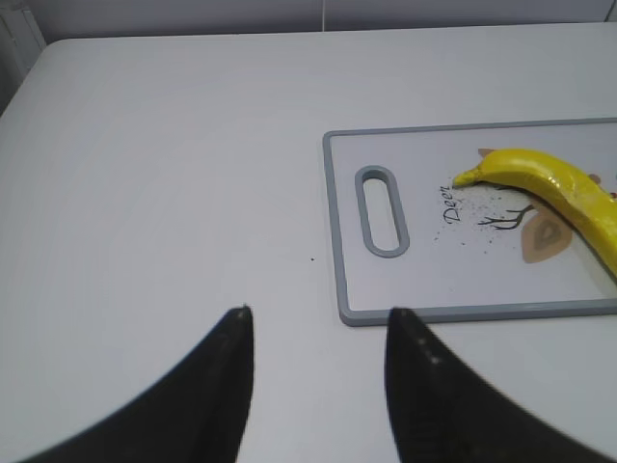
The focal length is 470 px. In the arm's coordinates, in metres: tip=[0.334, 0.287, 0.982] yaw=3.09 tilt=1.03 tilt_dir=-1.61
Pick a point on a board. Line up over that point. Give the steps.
Board: pixel (483, 251)
Going straight down, the gripper lands: below the image
Gap right in the image: about 0.144 m
Gap up in the image: about 0.189 m
Image right, in the arm's axes = (cos(yaw), sin(yaw)) = (cos(3.09), sin(3.09)) = (-0.999, 0.052)
Image up, in the arm's axes = (-sin(yaw), cos(yaw)) = (-0.052, -0.999)
Move = gap right * image right + gap up * image up = 0.144 * (-0.999, 0.052) + 0.189 * (-0.052, -0.999) = (-0.154, -0.181) m
Target = tip + move = (0.334, 0.287) + (-0.154, -0.181) = (0.180, 0.106) m
Length of the move = sqrt((-0.154)^2 + (-0.181)^2) = 0.238 m
Already lined up (within 0.02 m)? 0.238 >= 0.02, so no
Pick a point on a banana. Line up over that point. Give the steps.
Banana: pixel (532, 171)
Going straight down, the gripper lands: below the image
Gap right in the image: about 0.197 m
Gap up in the image: about 0.261 m
Image right, in the arm's axes = (cos(yaw), sin(yaw)) = (cos(3.09), sin(3.09)) = (-0.999, 0.052)
Image up, in the arm's axes = (-sin(yaw), cos(yaw)) = (-0.052, -0.999)
Move = gap right * image right + gap up * image up = 0.197 * (-0.999, 0.052) + 0.261 * (-0.052, -0.999) = (-0.210, -0.250) m
Target = tip + move = (0.334, 0.287) + (-0.210, -0.250) = (0.124, 0.037) m
Length of the move = sqrt((-0.210)^2 + (-0.250)^2) = 0.326 m
Already lined up (within 0.02 m)? 0.326 >= 0.02, so no
